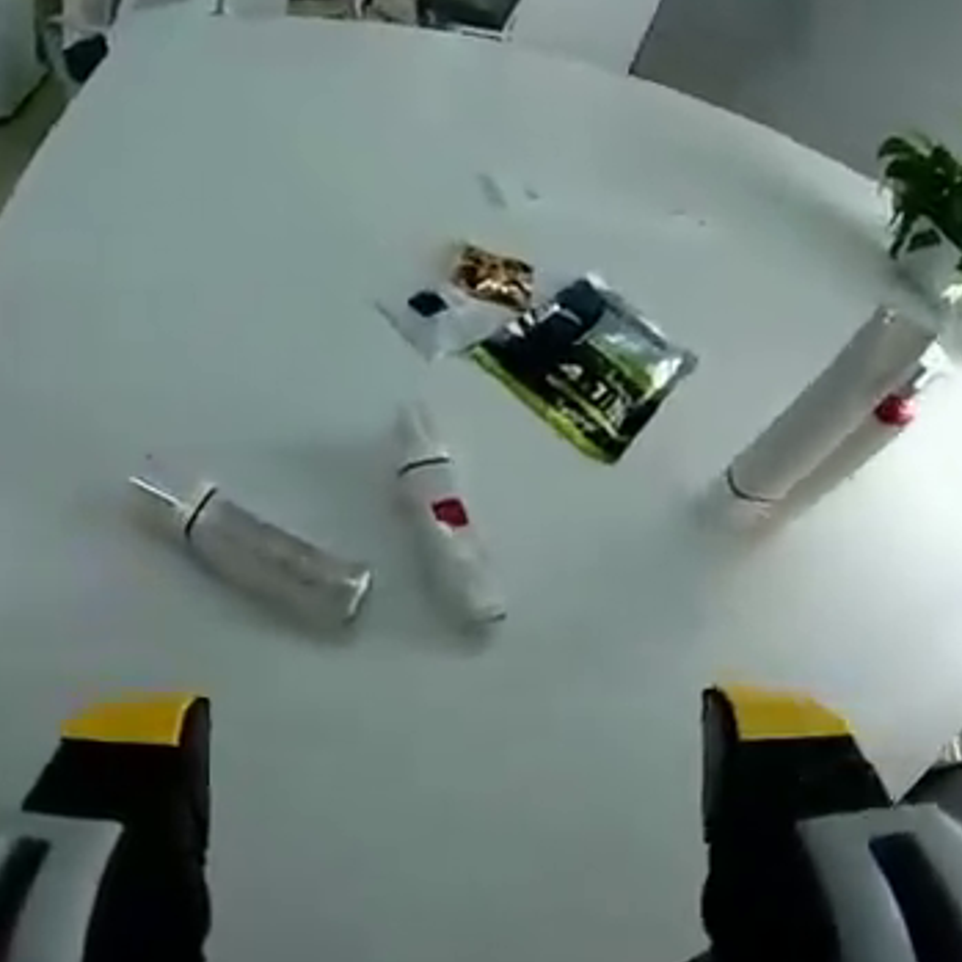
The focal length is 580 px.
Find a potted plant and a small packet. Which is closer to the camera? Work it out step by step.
Potted plant: pixel (938, 210), depth ≈ 70.3 cm
Small packet: pixel (582, 356), depth ≈ 40.0 cm
Compare the depths: 40.0 < 70.3
Closer to the camera: small packet
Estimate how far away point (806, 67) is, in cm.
210.0
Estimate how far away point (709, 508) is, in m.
0.352
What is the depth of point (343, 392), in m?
0.331
